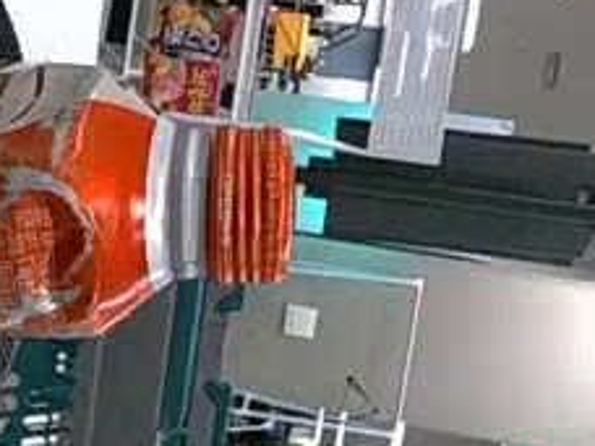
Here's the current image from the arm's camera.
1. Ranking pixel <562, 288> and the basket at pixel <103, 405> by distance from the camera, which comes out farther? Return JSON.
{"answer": "pixel <562, 288>"}
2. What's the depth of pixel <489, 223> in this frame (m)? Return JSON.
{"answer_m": 1.60}
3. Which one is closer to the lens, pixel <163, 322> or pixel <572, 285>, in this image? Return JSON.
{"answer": "pixel <163, 322>"}
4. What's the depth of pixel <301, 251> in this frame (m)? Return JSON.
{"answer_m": 2.35}
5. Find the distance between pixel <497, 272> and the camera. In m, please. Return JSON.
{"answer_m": 2.34}
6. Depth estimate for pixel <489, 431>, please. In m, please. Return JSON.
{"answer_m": 2.40}
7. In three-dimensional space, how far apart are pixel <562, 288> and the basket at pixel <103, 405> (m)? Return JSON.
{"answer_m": 2.33}
